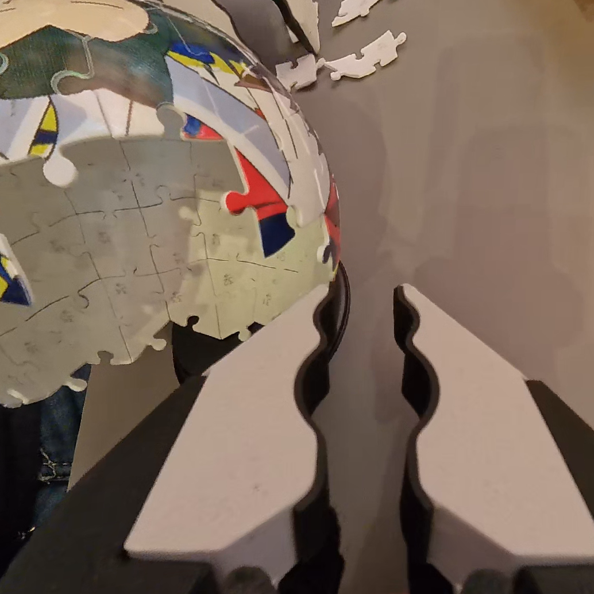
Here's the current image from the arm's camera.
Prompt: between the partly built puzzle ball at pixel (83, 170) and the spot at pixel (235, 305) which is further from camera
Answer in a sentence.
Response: Of the partly built puzzle ball at pixel (83, 170) and the spot at pixel (235, 305), the camera is farther from the spot at pixel (235, 305).

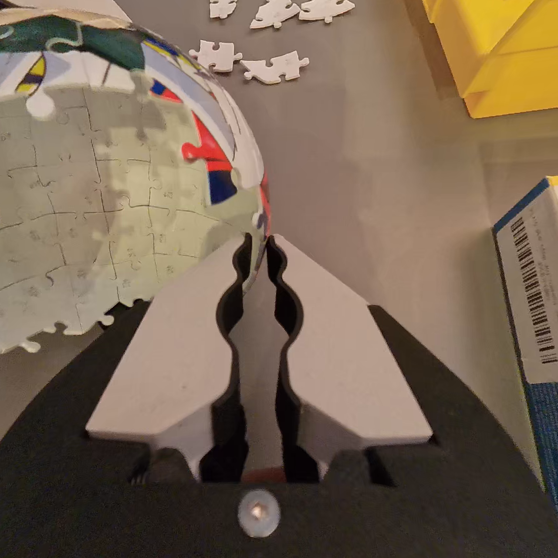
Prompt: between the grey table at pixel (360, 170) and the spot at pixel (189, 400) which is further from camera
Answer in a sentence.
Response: Of the grey table at pixel (360, 170) and the spot at pixel (189, 400), the camera is farther from the grey table at pixel (360, 170).

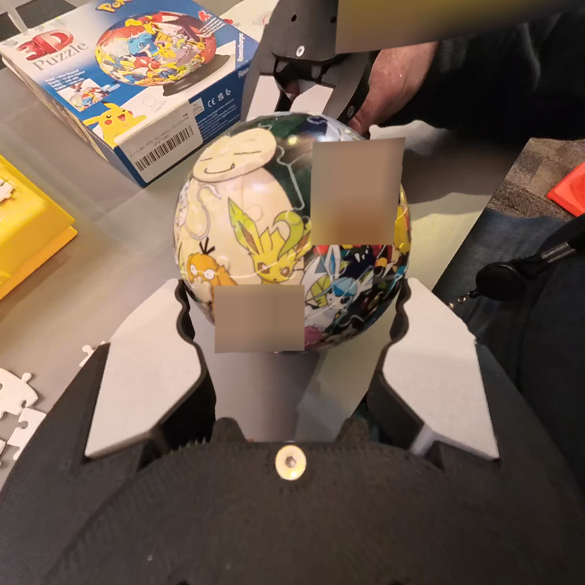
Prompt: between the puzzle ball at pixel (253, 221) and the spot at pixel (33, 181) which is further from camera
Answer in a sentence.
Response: Of the puzzle ball at pixel (253, 221) and the spot at pixel (33, 181), the camera is farther from the spot at pixel (33, 181).

